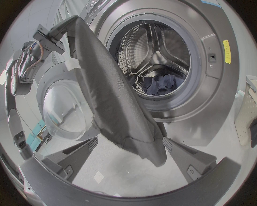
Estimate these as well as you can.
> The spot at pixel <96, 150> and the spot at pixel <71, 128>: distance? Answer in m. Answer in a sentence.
That's roughly 0.388 meters.
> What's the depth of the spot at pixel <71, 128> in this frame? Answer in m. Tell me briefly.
0.318 meters from the camera.
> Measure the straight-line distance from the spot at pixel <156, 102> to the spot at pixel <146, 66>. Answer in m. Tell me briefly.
About 0.304 meters apart.
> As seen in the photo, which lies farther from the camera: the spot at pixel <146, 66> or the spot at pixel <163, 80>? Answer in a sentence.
My answer is the spot at pixel <146, 66>.
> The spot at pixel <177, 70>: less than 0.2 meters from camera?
No.
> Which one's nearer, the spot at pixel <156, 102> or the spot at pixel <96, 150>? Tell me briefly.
The spot at pixel <156, 102>, by the look of it.
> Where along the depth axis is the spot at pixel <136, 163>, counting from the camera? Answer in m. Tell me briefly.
0.359 meters, roughly.
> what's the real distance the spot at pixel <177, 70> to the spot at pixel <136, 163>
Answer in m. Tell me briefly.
Estimated: 0.645 meters.
